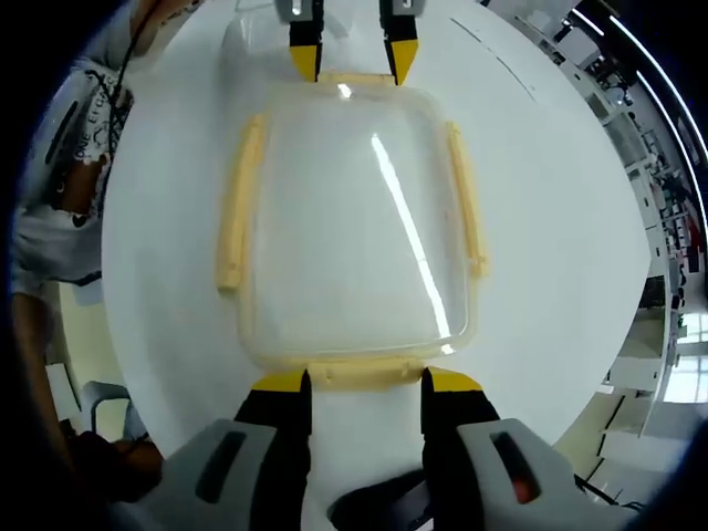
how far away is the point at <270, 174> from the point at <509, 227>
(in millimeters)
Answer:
184
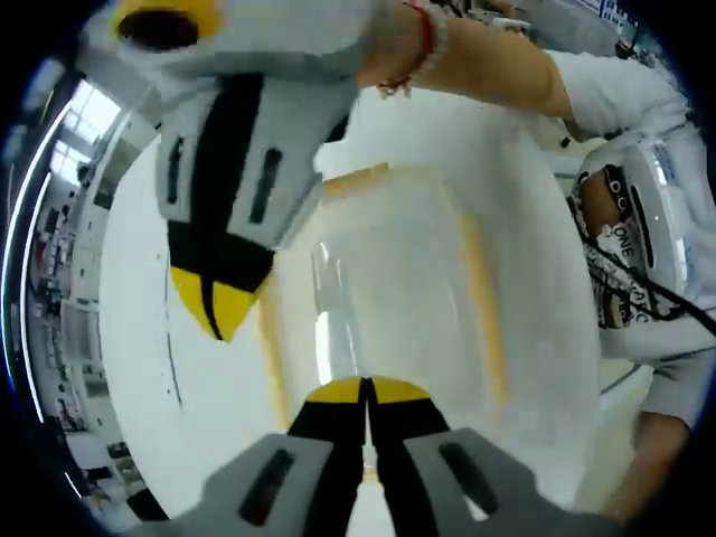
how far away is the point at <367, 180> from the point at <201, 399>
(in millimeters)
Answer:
356
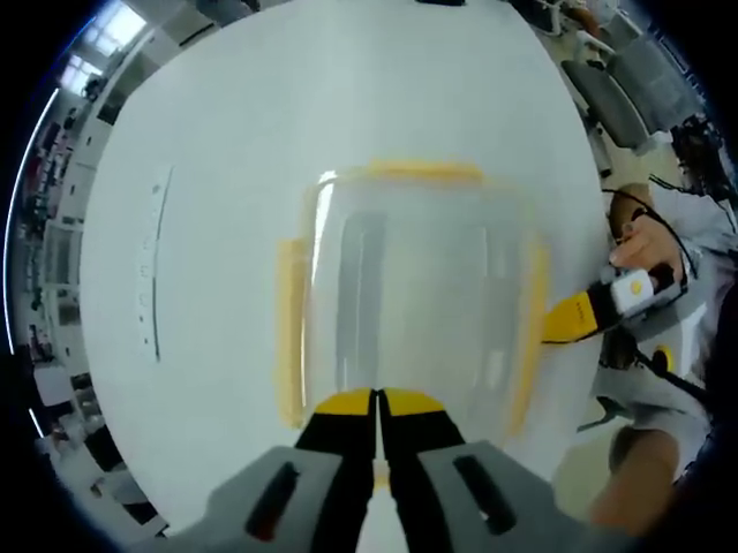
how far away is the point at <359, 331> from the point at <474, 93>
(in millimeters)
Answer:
268
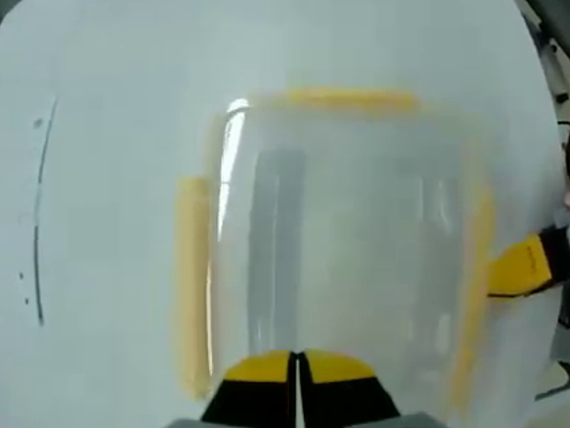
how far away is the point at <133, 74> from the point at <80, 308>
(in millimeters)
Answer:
241
